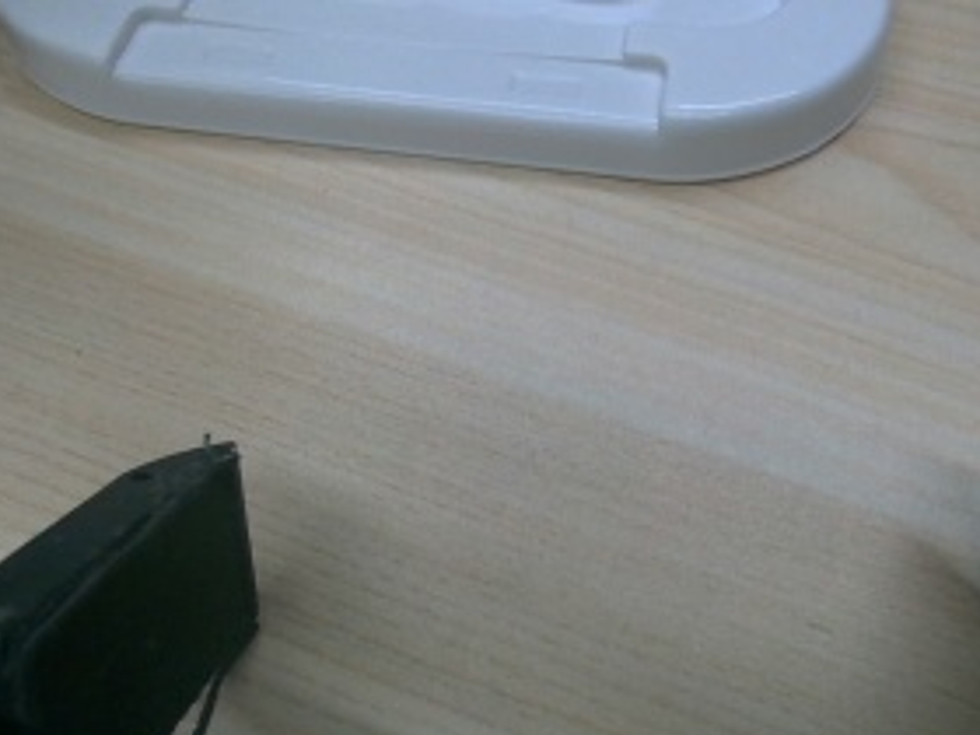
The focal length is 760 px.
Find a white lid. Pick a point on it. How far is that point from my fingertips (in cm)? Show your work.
Where the fingertips would meet: pixel (611, 463), depth ≈ 11.2 cm
White lid: pixel (638, 89), depth ≈ 12.5 cm
Forward = object depth - fingertip depth = 12.5 - 11.2 = 1.3 cm
Right of the fingertips ≈ 0.6 cm
Down from the fingertips ≈ -6.1 cm
Total distance = sqrt(forward^2 + right^2 + down^2) = sqrt(1.3^2 + 0.6^2 + (-6.1)^2) = 6.3 cm
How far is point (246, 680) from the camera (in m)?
0.09
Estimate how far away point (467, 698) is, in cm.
9.3
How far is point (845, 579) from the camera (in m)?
0.10
